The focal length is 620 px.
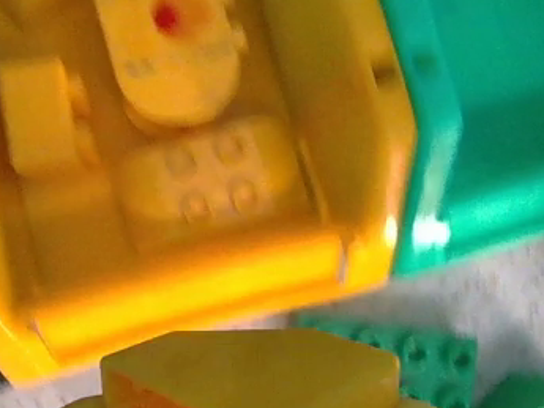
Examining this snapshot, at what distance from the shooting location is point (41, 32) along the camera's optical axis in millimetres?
209

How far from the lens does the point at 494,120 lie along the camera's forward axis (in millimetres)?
238

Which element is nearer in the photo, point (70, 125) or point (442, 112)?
point (442, 112)

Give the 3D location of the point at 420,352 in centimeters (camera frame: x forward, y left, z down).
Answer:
(20.9, -5.0, 5.0)

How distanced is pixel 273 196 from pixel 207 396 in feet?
0.428

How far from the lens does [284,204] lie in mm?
204

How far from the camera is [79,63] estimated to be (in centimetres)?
20.8

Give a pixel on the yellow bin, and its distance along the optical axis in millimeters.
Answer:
[178,296], 177 millimeters

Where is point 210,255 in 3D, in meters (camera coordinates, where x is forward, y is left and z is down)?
(0.179, 0.018, 0.015)

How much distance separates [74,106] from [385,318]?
133mm

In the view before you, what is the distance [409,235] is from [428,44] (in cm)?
5.5

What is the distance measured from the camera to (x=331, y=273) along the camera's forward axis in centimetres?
18.9

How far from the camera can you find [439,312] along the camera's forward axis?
0.233 metres

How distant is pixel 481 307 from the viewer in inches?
9.27

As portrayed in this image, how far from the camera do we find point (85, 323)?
0.170m

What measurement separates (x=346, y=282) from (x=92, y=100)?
0.105m

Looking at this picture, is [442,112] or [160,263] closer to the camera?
[442,112]

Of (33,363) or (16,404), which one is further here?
(16,404)
